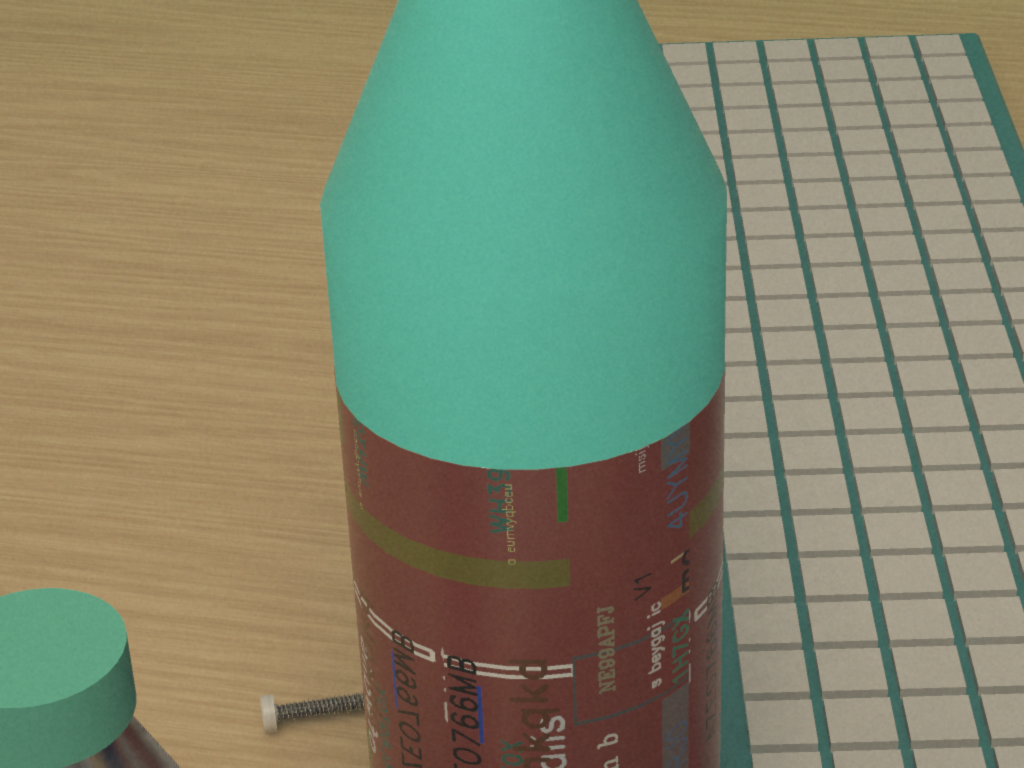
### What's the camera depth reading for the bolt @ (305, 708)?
0.609 m

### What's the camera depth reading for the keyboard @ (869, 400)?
0.694 m

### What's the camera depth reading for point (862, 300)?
0.742 m

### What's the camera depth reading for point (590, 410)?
0.432 m

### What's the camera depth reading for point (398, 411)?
0.440 m

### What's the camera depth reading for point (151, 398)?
0.746 m

